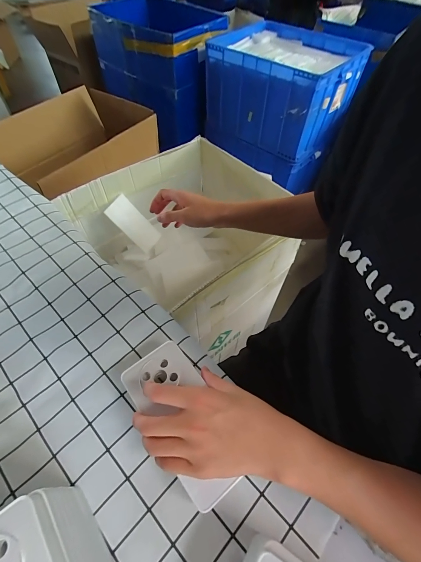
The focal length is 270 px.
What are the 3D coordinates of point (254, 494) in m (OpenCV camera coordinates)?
(0.049, 0.236, 0.303)

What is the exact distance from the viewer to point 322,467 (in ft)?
0.78

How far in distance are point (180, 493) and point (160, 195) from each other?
430 millimetres

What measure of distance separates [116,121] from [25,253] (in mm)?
965

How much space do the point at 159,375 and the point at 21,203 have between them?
48.1 cm

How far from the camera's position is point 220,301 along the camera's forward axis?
572 millimetres

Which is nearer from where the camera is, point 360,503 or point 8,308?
point 360,503

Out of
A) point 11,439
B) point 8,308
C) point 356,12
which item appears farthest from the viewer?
point 356,12

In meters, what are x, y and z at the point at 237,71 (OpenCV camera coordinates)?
(0.110, -0.860, 1.127)

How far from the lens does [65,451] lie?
32.1 centimetres

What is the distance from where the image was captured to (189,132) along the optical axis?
4.912 ft

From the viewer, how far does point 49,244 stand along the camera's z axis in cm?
48.9

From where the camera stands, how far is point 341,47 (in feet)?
3.87

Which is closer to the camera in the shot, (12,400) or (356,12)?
(12,400)

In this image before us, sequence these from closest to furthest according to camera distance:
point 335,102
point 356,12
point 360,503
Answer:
point 360,503
point 335,102
point 356,12

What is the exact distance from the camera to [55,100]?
1.02 meters

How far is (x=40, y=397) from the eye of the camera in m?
0.35

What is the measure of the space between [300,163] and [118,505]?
1354mm

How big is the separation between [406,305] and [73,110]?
1327mm

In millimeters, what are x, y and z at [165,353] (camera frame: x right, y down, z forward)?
(-57, 92, 347)

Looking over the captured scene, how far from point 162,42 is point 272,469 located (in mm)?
1540

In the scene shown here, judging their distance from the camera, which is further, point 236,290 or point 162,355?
point 236,290

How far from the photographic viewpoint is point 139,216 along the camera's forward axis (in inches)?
29.09
